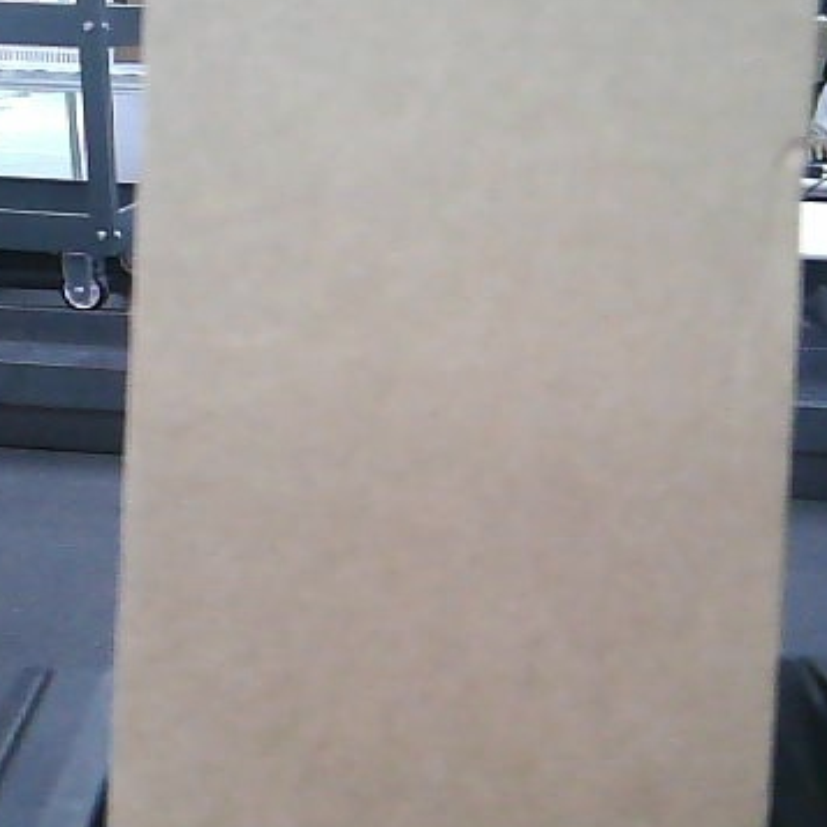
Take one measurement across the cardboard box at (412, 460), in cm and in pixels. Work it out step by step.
Real size ≈ 4.9 cm
Opposite edges: (126, 447), (788, 478)
Size in the image = √((788 − 126)² + (478 − 447)²) = 663 px
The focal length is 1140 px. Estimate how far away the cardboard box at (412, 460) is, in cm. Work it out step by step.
Depth = focal length × real size / size in the image = 1140 × 4.9 / 663 = 8.4 cm
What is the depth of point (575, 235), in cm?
8.2
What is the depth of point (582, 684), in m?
0.083
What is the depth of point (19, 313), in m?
1.255
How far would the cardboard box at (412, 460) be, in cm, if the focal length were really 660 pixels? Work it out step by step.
Depth = focal length × real size / size in the image = 660 × 4.9 / 663 = 4.9 cm
